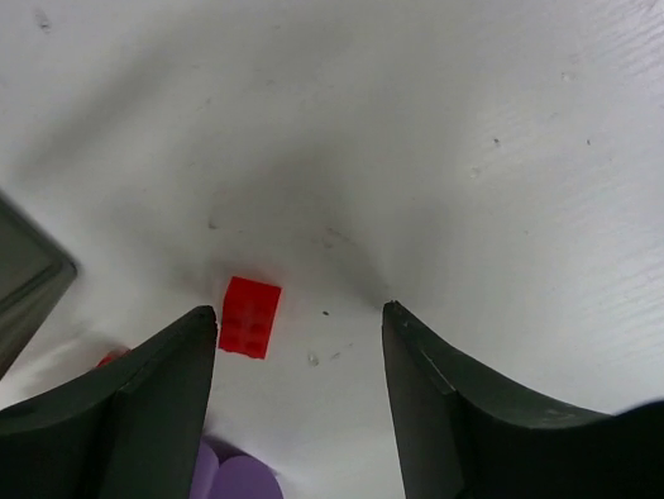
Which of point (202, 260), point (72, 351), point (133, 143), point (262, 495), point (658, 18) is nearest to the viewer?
point (658, 18)

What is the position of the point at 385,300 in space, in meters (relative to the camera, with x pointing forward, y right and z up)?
(0.154, 0.016, -0.016)

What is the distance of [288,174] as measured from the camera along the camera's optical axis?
13.2 cm

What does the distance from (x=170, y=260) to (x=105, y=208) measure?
0.079ft

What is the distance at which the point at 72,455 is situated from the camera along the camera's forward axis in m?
0.061

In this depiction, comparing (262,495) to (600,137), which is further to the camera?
(262,495)

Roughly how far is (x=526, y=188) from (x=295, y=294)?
7.3cm

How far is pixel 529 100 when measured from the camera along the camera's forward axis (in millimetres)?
115

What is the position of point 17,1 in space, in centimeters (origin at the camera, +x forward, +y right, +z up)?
(11.2, -7.3, 5.7)

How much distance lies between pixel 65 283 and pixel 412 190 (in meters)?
0.117

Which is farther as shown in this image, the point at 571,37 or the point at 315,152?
the point at 315,152

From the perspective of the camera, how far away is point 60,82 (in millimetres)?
122

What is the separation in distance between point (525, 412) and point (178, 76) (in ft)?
0.337

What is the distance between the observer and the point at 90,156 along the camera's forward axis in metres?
0.134

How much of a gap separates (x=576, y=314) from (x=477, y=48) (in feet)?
0.281

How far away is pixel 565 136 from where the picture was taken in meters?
0.119

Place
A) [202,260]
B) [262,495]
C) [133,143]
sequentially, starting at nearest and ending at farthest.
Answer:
1. [133,143]
2. [202,260]
3. [262,495]

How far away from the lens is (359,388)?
180mm

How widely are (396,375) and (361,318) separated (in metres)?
0.039

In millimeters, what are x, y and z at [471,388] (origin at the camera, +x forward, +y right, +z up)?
(84, 23, -23)

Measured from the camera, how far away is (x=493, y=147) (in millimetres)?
122

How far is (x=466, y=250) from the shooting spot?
0.462 feet

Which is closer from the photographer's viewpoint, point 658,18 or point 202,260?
point 658,18
